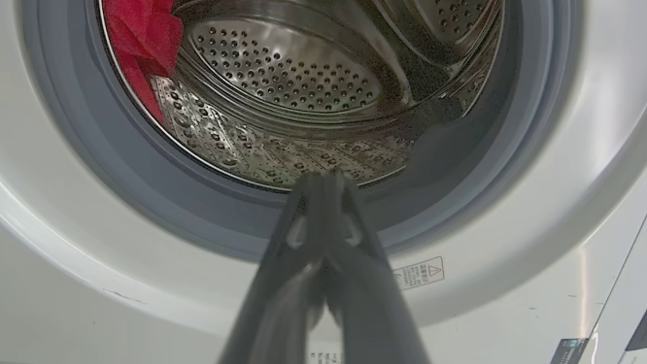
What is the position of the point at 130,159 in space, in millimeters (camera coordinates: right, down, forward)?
(-144, -17, 362)

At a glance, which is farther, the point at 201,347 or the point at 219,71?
the point at 219,71

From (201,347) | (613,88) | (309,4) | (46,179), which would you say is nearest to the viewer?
(613,88)

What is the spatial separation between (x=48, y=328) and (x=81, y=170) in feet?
0.578

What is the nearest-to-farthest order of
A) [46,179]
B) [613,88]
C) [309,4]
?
[613,88] < [46,179] < [309,4]

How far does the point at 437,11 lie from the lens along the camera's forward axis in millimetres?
633

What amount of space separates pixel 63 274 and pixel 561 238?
1.290 feet

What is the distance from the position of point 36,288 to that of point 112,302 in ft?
0.215

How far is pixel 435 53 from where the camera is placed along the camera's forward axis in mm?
674

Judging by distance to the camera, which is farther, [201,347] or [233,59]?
[233,59]

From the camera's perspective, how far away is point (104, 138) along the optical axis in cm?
34.4

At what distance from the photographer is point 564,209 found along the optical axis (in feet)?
1.151

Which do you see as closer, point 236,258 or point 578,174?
point 578,174

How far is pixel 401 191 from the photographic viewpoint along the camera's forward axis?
16.01 inches

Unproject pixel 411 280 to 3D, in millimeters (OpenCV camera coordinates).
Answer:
(74, 83, 409)

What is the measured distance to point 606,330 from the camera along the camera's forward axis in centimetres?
40.7

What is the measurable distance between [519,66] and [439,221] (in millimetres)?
130

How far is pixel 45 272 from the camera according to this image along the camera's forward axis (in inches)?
15.67

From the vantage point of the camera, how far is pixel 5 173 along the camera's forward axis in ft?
1.195

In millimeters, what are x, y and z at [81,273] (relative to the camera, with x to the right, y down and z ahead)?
(-198, 75, 400)

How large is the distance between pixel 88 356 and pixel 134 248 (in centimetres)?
14.1

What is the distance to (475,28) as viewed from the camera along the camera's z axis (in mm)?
617

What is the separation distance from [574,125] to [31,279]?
43.6cm
